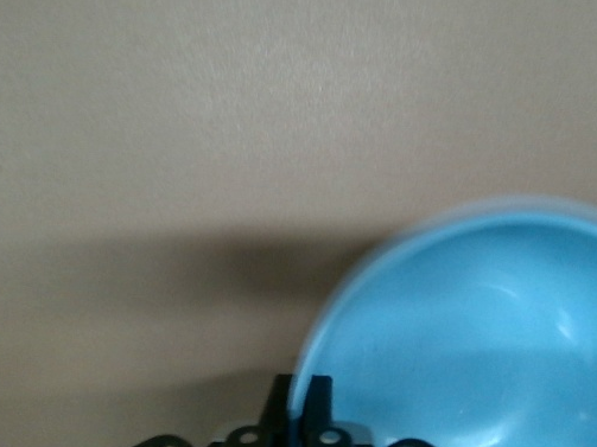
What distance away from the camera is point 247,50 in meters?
0.168

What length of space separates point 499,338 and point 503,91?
9.4cm

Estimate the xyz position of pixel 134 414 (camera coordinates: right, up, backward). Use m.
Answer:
(-0.064, -0.075, -0.184)

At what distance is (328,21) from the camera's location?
0.167 metres

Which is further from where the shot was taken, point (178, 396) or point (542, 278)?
point (178, 396)

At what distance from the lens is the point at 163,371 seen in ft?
0.595

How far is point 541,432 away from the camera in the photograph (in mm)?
165

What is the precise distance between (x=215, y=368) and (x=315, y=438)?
0.240 ft

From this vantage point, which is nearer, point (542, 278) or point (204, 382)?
point (542, 278)

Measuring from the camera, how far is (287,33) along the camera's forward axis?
16.7cm

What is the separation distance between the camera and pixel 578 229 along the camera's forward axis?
0.456 ft

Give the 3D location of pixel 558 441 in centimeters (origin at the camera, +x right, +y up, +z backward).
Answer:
(9.6, -8.1, -16.1)

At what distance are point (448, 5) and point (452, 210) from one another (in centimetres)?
7.6

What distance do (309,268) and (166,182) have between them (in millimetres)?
62

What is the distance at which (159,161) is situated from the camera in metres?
0.172

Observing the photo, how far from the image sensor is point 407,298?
165 millimetres

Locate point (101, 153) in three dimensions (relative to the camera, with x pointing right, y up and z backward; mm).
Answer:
(-71, 25, -172)

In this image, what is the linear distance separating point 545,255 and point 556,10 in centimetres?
9.3

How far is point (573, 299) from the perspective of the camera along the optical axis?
15.7 centimetres

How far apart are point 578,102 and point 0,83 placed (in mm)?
213
